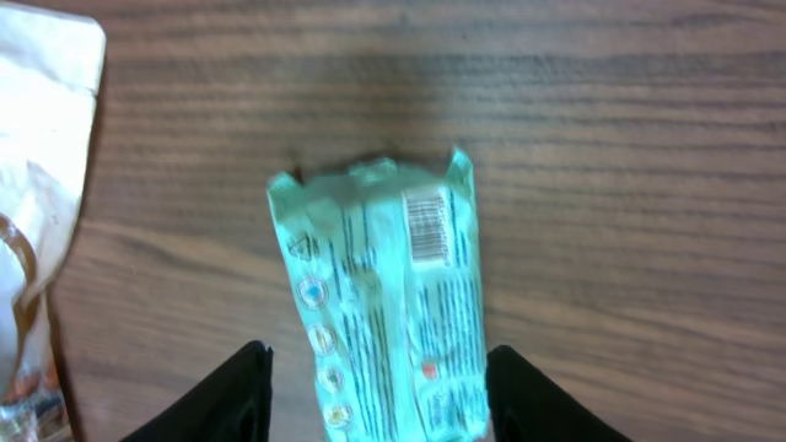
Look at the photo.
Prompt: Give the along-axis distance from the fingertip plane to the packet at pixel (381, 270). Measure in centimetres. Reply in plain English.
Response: The forward offset of the packet at pixel (381, 270) from the gripper's fingertips along the approach axis is 5.1 cm.

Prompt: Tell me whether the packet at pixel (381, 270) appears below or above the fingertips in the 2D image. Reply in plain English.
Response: The packet at pixel (381, 270) appears above the fingertips in the 2D image.

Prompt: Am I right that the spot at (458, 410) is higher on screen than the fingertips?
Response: No.

